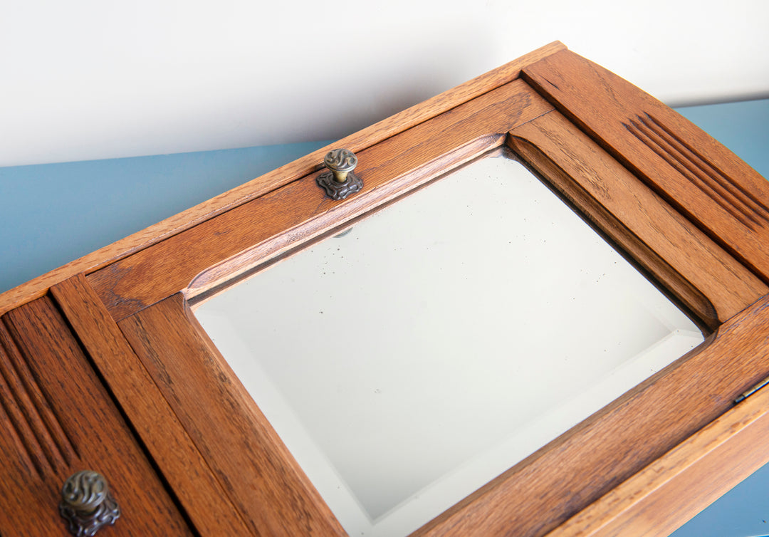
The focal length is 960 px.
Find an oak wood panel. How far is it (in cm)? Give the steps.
Pixel: (311, 203)
Endpoints: (104, 299), (542, 99)
Span in the image = √((542 − 104)² + (299 − 99)²) = 482 px
Actual span ≈ 28.8 cm
Distance = focal length × actual span ÷ span in the image = 960 × 28.8 ÷ 482 = 57.4 cm
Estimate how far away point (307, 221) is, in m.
0.568
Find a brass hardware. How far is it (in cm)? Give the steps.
Pixel: (87, 503)
Endpoints: (82, 471), (92, 535)
Span in the image = √((92 − 82)² + (535 − 471)²) = 65 px
Actual span ≈ 3.1 cm
Distance = focal length × actual span ÷ span in the image = 960 × 3.1 ÷ 65 = 45.8 cm
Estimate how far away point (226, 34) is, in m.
0.641
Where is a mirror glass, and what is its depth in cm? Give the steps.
Pixel: (441, 342)
Endpoints: (257, 399), (645, 280)
Span in the image = √((645 − 257)² + (399 − 280)²) = 406 px
Actual span ≈ 23.4 cm
Distance = focal length × actual span ÷ span in the image = 960 × 23.4 ÷ 406 = 55.3 cm
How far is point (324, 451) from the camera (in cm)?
51.3
